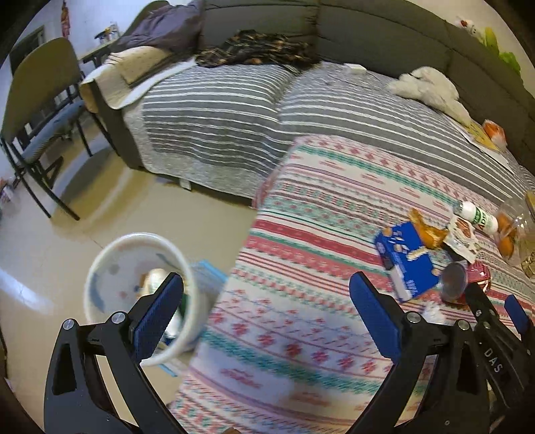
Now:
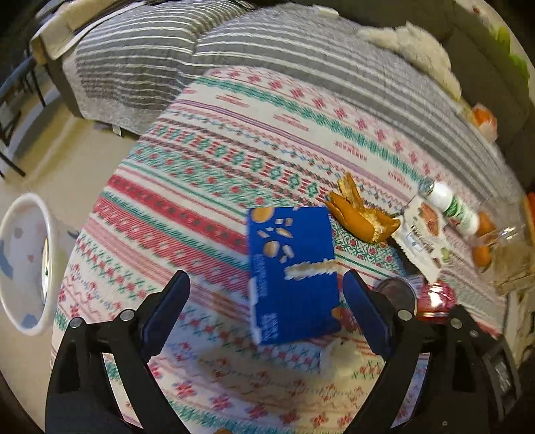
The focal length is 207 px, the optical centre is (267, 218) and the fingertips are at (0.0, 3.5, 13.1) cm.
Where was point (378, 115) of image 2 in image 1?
[419, 162]
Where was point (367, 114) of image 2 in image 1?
[413, 164]
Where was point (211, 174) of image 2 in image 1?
[339, 217]
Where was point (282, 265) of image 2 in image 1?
[405, 255]
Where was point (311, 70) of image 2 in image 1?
[372, 135]
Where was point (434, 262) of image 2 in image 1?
[471, 252]
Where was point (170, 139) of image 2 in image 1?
[301, 194]
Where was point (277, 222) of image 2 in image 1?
[394, 234]
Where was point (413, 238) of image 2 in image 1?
[456, 240]
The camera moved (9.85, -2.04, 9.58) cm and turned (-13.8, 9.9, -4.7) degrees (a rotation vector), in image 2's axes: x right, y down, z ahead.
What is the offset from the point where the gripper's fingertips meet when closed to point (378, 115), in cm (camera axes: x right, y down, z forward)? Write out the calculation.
Match in image 1: (419, 162)
Lens distortion: too large to triangulate
Depth: about 23.4 cm
Right of the camera: about 15.6 cm
Down from the camera: about -14.5 cm
Offset = (right, down, depth) - fingertips = (15.6, -14.5, 23.4) - (0.0, 3.5, 13.1) = (15.6, -18.0, 10.3) cm
Between the fingers? no
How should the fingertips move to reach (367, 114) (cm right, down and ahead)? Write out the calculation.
Match in image 1: (413, 164)
Lens distortion: too large to triangulate
Depth: about 22.6 cm
Right of the camera: about 13.2 cm
Down from the camera: about -13.8 cm
Offset = (right, down, depth) - fingertips = (13.2, -13.8, 22.6) - (0.0, 3.5, 13.1) = (13.2, -17.3, 9.5) cm
Between the fingers? no
